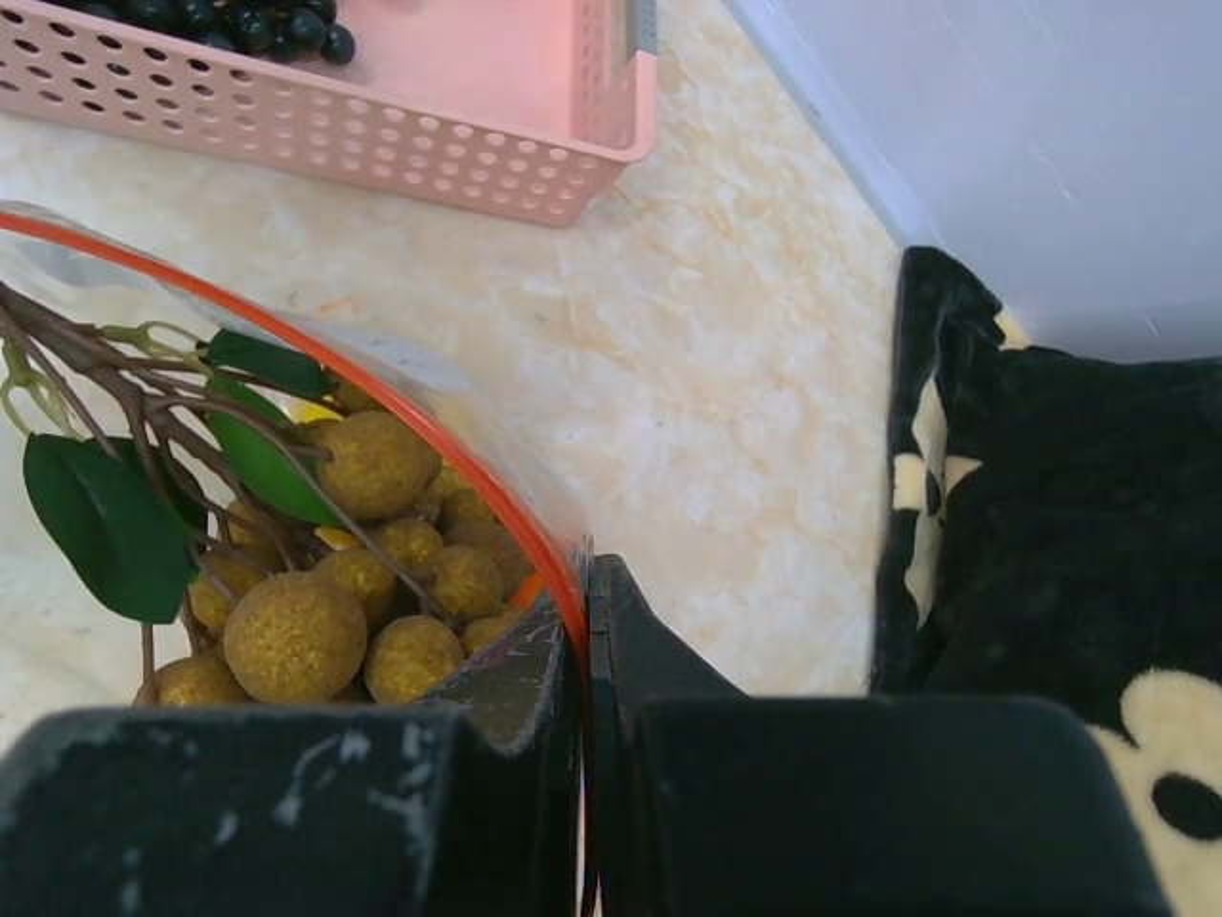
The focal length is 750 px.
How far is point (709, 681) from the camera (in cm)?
8.3
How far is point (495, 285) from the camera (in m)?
0.40
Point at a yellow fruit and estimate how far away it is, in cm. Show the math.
Pixel: (298, 631)
Edges: (224, 638), (367, 638)
Size in pixels = 367 - 224 = 143 px
Physical size ≈ 2.6 cm
Distance = focal length * physical size / size in pixels = 750 * 2.6 / 143 = 13.6 cm
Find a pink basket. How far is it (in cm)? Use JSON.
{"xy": [443, 75], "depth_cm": 40.6}
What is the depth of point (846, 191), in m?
0.52
